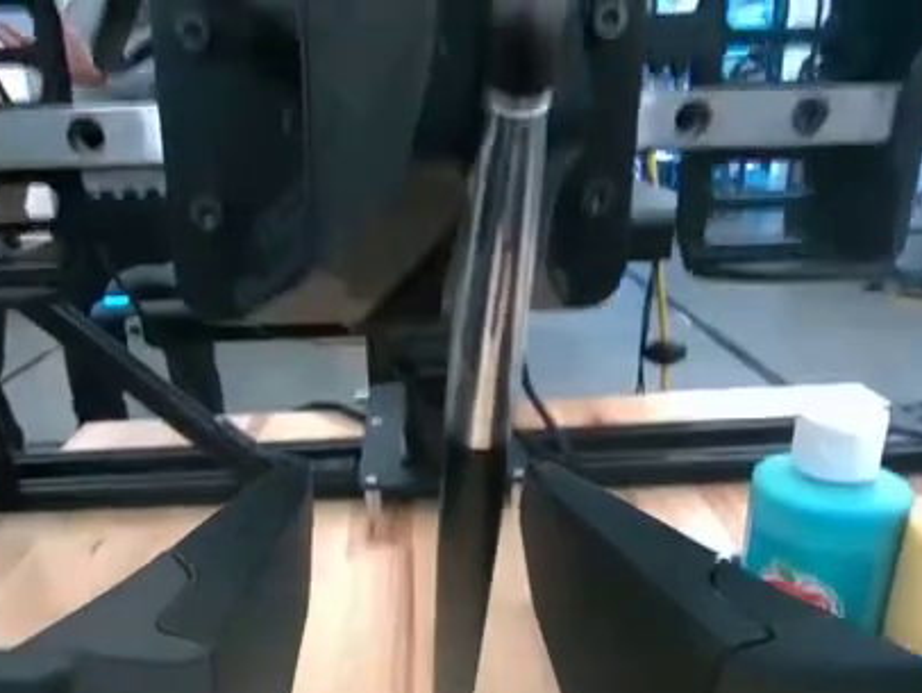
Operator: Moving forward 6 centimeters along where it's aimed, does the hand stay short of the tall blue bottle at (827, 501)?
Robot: Yes.
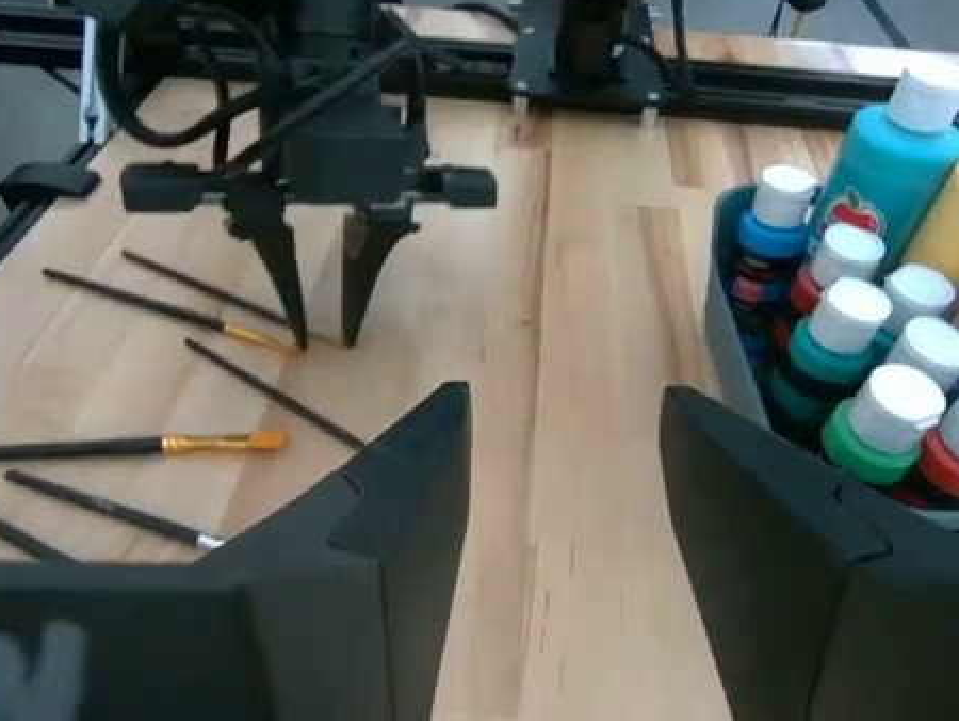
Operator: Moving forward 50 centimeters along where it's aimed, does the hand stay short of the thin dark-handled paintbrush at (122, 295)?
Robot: No.
